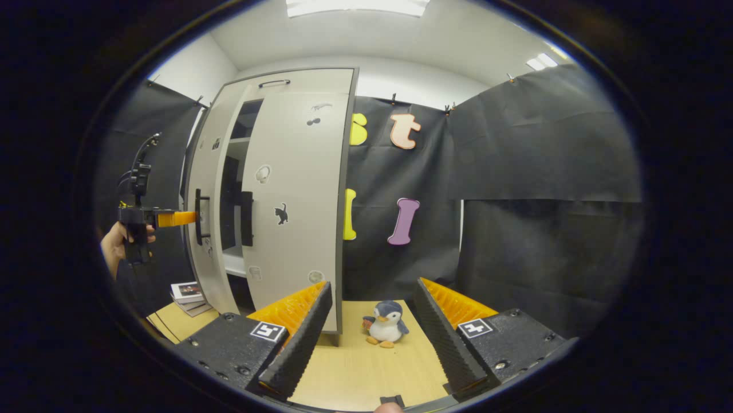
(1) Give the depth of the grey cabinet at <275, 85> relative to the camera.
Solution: That's 398 mm.
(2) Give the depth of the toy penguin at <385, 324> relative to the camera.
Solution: That's 536 mm.
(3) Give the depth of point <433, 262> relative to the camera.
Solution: That's 1033 mm.
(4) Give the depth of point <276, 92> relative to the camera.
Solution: That's 402 mm.
